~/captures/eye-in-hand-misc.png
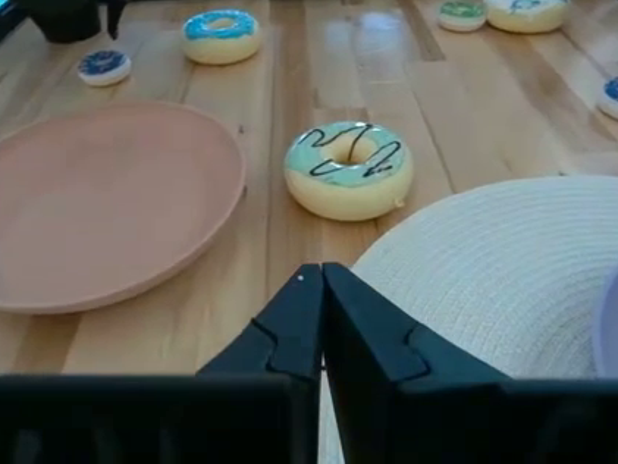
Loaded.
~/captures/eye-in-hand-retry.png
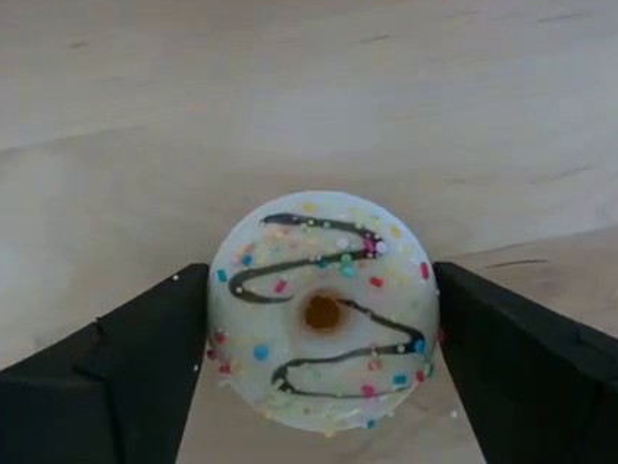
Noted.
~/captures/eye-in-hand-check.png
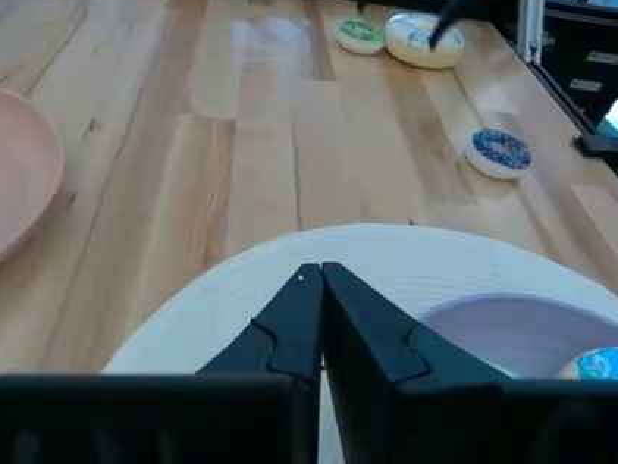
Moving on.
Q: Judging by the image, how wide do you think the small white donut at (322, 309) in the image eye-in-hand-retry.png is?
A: Around 4.4cm, I'd say.
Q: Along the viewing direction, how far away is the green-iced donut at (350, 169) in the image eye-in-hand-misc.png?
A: Around 29.5cm.
